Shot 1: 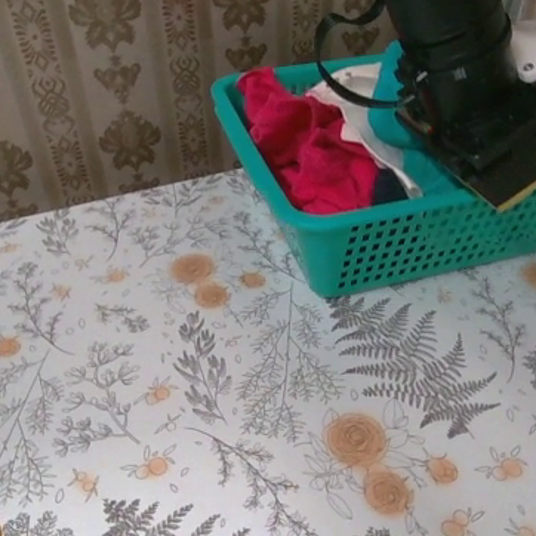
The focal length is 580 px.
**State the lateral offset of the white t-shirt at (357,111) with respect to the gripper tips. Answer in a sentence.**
Relative to the jaws, the side-to-side position of the white t-shirt at (357,111) is 0.065 m to the right.

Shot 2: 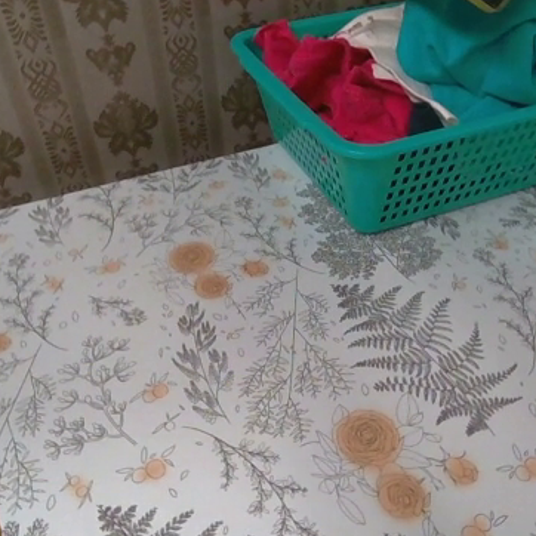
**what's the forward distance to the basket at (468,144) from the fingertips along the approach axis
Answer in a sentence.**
For the fingertips to be even with the basket at (468,144), the arm must advance 0.372 m.

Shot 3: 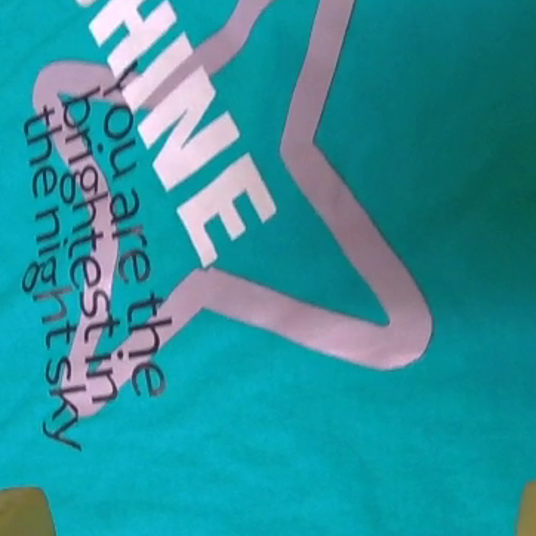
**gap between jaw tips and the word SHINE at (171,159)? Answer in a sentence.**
Measured from the fingertips, the word SHINE at (171,159) is 0.135 m away.

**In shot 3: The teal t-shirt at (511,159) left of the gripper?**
no

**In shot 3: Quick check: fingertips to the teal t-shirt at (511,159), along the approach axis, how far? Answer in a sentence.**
Counting only the direction the gripper points, the teal t-shirt at (511,159) is ahead of the jaw tips by 0.077 m.

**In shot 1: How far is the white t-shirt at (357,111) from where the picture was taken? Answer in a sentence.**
Looking through the camera, the white t-shirt at (357,111) is about 0.460 m away.

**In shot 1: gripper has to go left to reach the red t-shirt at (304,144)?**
no

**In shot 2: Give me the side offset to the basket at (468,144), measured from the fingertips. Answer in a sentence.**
The lateral move that lines the hand up with the basket at (468,144) is 0.146 m to the right.

